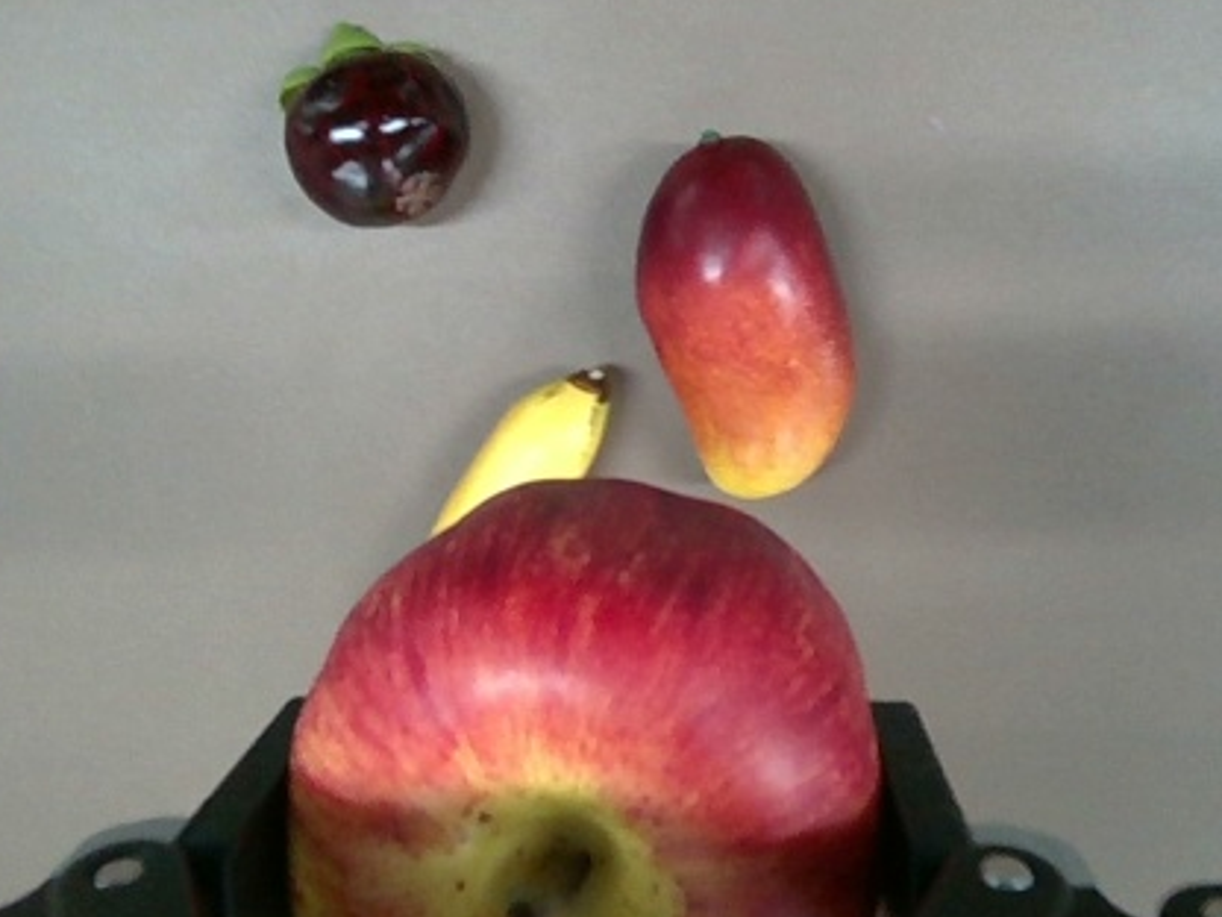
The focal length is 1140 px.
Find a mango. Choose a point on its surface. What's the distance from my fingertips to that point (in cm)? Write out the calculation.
Where the fingertips would meet: at (598, 781), depth ≈ 16.4 cm
Mango: at (747, 318), depth ≈ 36.3 cm
Forward = object depth − fingertip depth = 36.3 − 16.4 = 19.9 cm
Right of the fingertips ≈ 3.5 cm
Down from the fingertips ≈ -7.2 cm
Total distance = √(forward² + right² + down²) = √(19.9² + 3.5² + (-7.2)²) = 21.4 cm
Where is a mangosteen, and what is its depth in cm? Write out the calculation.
Position in the image: (374, 133)
Edge pixels: (305, 194), (448, 76)
Apparent span = √((448 − 305)² + (194 − 76)²) = 185 px
Physical span ≈ 6.1 cm
Depth = focal length × physical span ÷ apparent span = 1140 × 6.1 ÷ 185 = 37.6 cm
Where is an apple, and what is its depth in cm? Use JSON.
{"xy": [588, 724], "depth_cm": 12.0}
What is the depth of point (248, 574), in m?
0.441
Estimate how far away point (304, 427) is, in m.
0.431
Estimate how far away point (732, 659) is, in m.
0.124
